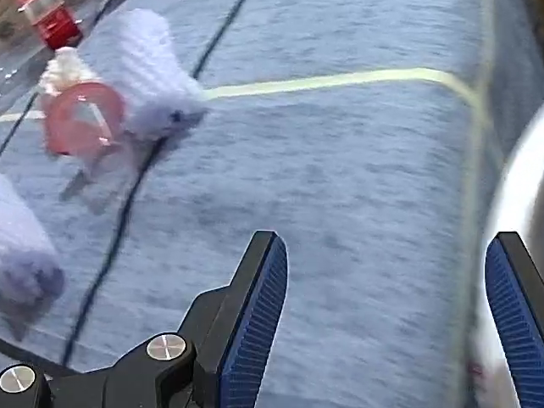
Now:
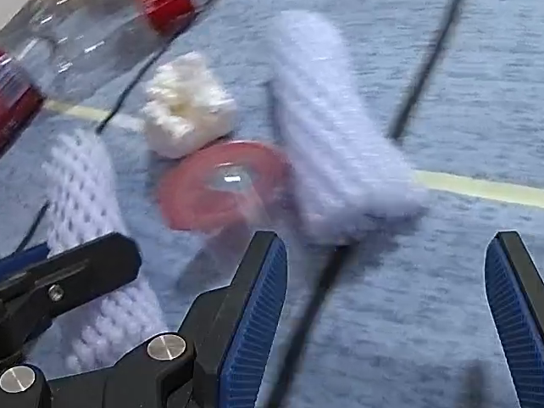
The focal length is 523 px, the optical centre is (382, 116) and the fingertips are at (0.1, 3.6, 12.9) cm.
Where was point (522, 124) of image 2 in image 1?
[275, 47]
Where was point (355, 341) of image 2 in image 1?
[160, 193]
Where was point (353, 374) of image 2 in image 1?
[159, 214]
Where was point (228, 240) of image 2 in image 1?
[93, 160]
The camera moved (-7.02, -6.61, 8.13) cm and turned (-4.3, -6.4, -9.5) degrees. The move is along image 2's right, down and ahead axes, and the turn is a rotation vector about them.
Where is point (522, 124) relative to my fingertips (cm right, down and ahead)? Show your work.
In image 1: (275, 47)
Lens distortion: small
Without the rotation = (275, 47) rotated by (4.3, 6.4, 9.5) degrees = (349, -4)
Shift in x = 349 - 522 = -173 px
Pixels from centre = 349 - 382 = -33 px
Depth = (focal length · move right - pixels from centre · move ahead) / shift = (523 · (-7.02) - (-33) · 8.13) / (-173) = (-3671.46 - (-268.29)) / (-173) = -3403.17 / (-173) = 19.7 cm
Right of the camera = (x - centre x) · depth / focal length = (522 - 382) · 19.7 / 523 = 5.3 cm
Down from the camera = (y - centre y) · depth / focal length = (124 - 116) · 19.7 / 523 = 0.3 cm
Offset = (right, down, depth) - fingertips = (5.3, 0.3, 19.7) - (0.1, 3.6, 12.9) = (5.2, -3.3, 6.8) cm
Would closing now pinch that exact spot? no
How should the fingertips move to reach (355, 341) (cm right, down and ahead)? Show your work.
In image 1: (160, 193)
Lens distortion: noticeable, but triangulation still works here
Without the rotation = (160, 193) rotated by (4.3, 6.4, 9.5) degrees = (221, 120)
Shift in y = 120 - 341 = -221 px
Pixels from centre = 120 - 116 = 4 px
Depth = (focal length · move down - pixels from centre · move ahead) / shift = (523 · (-6.61) - 4 · 8.13) / (-221) = (-3457.03 - 32.52) / (-221) = -3489.55 / (-221) = 15.8 cm
Right of the camera ≈ -0.9 cm
Down from the camera ≈ 7.3 cm
Offset = (right, down, depth) - fingertips = (-0.9, 7.3, 15.8) - (0.1, 3.6, 12.9) = (-1.0, 3.7, 2.9) cm
Would closing now pinch that exact spot? no
